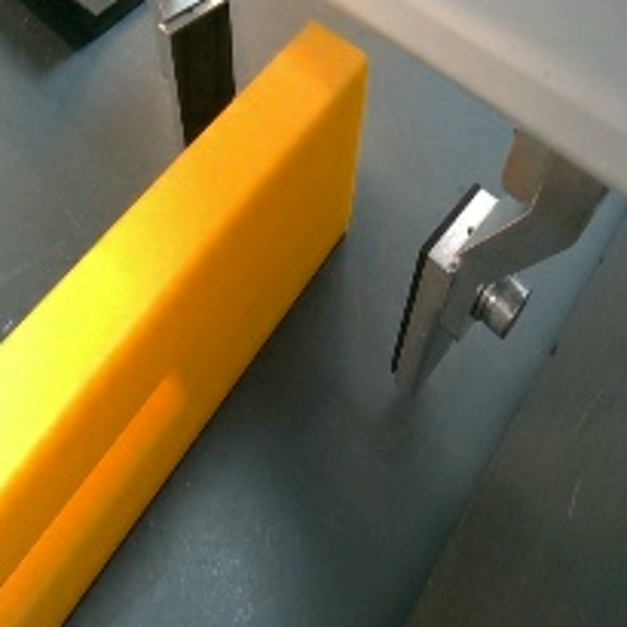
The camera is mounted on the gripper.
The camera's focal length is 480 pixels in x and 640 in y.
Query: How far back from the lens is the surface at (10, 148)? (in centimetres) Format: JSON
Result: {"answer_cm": 18}
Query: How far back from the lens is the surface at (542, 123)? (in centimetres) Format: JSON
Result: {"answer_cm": 7}
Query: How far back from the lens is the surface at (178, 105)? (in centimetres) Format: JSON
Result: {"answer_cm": 16}
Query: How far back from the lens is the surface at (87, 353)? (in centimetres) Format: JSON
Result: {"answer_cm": 9}
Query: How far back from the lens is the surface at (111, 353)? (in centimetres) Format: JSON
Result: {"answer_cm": 9}
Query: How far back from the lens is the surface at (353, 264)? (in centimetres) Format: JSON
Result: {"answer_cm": 16}
